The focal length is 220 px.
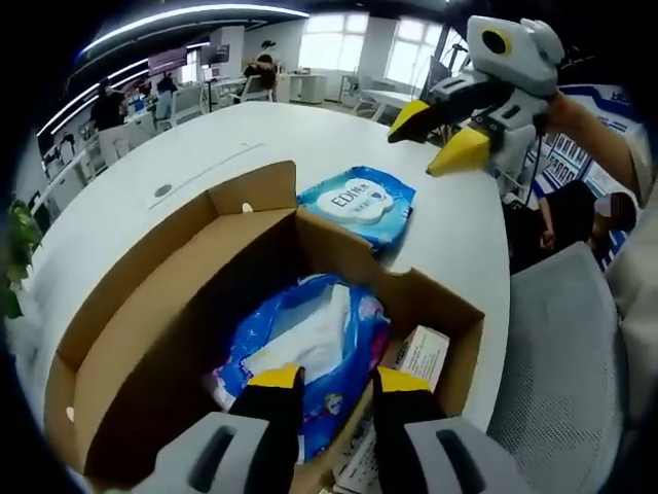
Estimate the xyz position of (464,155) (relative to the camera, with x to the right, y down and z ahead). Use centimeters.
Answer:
(7.9, -7.1, 10.6)

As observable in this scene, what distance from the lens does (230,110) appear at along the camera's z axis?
0.66 metres

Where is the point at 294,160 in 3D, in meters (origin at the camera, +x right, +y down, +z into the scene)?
(-0.087, -0.209, 0.377)

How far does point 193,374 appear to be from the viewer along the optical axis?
0.356 feet

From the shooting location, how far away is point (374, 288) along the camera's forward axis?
156 mm

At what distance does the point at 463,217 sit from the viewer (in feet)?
1.13

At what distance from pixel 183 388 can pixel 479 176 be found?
2.524 feet

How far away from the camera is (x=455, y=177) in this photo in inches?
17.92

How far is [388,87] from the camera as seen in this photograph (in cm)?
283.0

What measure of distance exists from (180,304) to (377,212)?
21.3 centimetres

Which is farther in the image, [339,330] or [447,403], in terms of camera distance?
[339,330]

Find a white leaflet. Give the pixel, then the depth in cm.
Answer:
[424,355], 12.3 cm

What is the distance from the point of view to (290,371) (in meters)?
0.10

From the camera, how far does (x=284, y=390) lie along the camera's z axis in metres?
0.08

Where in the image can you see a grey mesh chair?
[560, 350]

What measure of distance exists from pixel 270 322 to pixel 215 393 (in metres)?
0.07

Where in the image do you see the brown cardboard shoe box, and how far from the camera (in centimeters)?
(154, 309), 10.4 centimeters

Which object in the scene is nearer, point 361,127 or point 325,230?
point 325,230

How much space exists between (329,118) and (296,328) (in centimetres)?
72.1
